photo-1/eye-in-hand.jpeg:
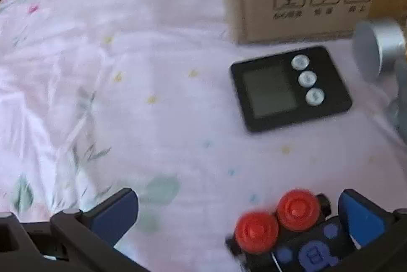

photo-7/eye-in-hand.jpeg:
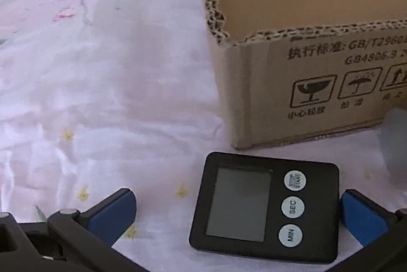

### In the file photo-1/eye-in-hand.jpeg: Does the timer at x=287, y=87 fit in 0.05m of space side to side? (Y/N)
N.

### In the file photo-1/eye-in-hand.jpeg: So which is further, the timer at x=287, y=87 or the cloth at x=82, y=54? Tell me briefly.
It would be the cloth.

